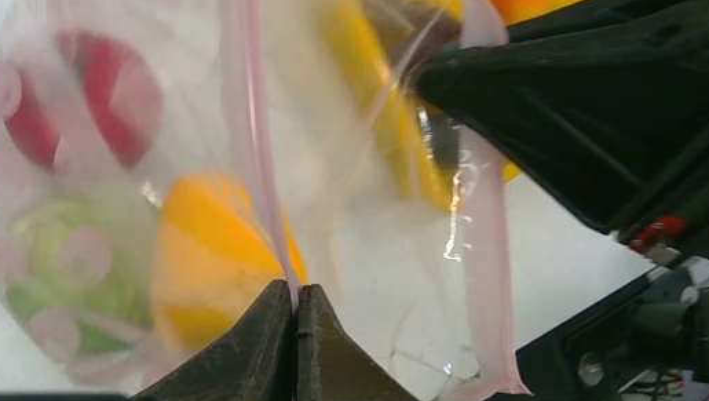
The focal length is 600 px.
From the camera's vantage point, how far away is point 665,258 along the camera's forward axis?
18.5cm

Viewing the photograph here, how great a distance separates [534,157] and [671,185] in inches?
1.65

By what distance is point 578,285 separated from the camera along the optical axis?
57.4 cm

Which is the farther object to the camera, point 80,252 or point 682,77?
point 80,252

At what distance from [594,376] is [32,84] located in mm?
523

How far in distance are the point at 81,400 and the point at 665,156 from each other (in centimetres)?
17.7

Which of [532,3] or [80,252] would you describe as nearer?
[80,252]

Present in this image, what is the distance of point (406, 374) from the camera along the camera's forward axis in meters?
0.47

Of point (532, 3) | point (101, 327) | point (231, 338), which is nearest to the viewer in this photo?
point (231, 338)

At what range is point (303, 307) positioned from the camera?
0.12m

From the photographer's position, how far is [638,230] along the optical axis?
0.19m

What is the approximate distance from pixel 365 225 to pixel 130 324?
258 mm

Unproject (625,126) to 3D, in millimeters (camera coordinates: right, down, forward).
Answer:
(77, -21, 176)

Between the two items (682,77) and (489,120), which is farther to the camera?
(489,120)

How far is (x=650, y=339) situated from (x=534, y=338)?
0.373ft

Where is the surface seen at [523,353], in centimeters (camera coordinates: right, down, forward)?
(14.9, 13.5, 52.9)

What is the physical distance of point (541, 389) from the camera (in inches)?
20.94

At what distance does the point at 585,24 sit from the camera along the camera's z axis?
0.603 feet

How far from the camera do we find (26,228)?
0.782ft

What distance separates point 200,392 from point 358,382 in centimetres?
2.2

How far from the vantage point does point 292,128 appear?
0.45 meters

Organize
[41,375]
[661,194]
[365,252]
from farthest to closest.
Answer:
1. [365,252]
2. [41,375]
3. [661,194]

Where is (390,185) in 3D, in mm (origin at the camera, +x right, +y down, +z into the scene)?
(28, -12, 485)
